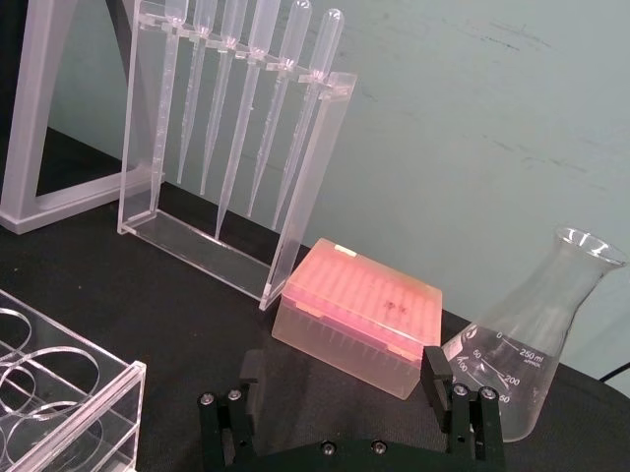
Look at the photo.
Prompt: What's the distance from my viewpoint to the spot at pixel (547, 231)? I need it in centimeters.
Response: 61.8 cm or so.

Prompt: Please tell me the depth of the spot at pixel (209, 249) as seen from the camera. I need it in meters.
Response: It's about 0.361 m away.

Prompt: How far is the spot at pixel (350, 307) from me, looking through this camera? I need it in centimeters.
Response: It's about 26.4 cm away.

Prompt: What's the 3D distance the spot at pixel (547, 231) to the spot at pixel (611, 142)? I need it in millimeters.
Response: Close to 153 mm.

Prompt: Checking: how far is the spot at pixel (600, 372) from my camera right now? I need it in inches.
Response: The camera is 27.0 in from the spot at pixel (600, 372).

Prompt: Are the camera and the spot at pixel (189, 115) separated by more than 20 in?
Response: No.

